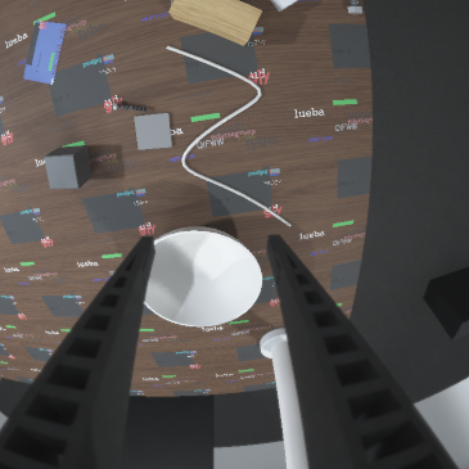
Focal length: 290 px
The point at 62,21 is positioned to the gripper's left.
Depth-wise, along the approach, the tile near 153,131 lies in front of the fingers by 27 centimetres.
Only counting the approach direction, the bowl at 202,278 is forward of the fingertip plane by 27 centimetres.
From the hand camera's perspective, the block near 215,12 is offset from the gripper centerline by 13 centimetres up.
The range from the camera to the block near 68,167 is 34 centimetres.
